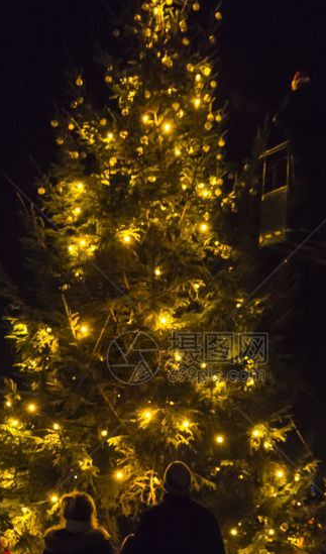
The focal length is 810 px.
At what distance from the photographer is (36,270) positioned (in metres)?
9.82

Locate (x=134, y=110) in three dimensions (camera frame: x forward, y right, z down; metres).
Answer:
(9.91, -0.33, -1.96)

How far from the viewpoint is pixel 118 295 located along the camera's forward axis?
951 centimetres

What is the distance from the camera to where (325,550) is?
9.64 m

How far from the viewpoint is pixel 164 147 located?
32.3 feet

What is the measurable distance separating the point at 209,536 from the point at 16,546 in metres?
4.44

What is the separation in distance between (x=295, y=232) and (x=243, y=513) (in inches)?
428

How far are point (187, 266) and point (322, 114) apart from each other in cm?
1480

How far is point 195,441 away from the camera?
9.19 metres

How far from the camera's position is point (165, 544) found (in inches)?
191

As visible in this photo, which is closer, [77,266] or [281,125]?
[77,266]

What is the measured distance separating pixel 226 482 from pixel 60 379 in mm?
2290

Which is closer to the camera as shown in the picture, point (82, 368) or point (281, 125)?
point (82, 368)

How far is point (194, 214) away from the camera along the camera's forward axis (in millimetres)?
9732

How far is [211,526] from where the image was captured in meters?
5.06

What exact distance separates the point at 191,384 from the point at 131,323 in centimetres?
101

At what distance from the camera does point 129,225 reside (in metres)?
9.59

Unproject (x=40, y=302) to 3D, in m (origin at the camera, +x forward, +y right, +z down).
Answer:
(9.93, -1.48, 0.31)

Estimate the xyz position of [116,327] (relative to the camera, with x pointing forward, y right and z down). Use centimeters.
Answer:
(956, -55, 59)

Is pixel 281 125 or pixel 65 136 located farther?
pixel 281 125

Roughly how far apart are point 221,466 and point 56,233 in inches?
132
